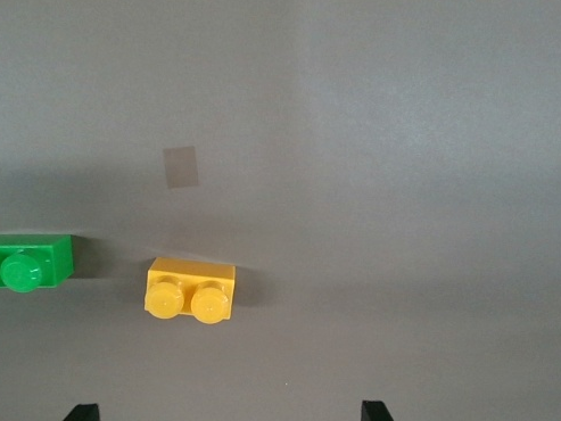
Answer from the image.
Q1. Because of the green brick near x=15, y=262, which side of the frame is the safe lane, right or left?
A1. right

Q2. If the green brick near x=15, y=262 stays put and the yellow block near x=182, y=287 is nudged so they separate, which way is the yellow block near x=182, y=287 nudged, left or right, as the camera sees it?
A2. right

